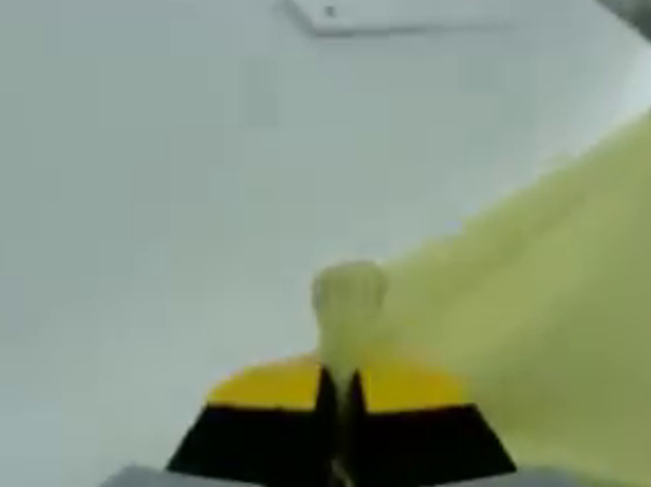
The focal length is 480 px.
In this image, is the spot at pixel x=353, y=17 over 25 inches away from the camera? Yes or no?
no

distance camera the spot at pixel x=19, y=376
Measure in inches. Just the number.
5.0

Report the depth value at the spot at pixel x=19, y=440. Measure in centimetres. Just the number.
11.7

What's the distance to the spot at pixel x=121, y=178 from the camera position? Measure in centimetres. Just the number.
18.5

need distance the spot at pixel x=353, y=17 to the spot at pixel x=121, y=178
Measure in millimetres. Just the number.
230

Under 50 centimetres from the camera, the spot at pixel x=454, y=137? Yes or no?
yes

